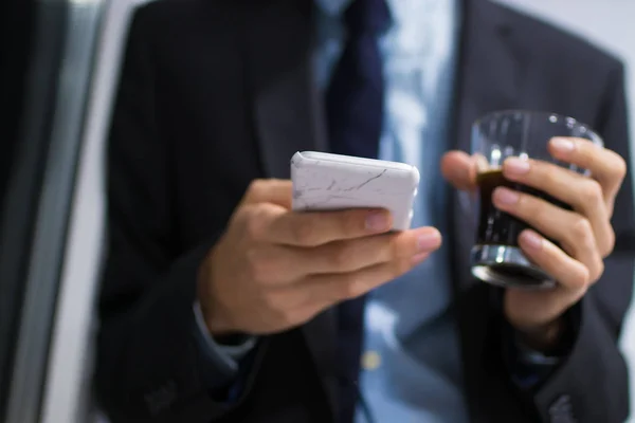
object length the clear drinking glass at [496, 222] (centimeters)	11.3
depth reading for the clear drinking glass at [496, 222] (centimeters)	48.5
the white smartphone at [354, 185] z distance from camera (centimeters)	37.4
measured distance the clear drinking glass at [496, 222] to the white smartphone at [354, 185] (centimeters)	14.9
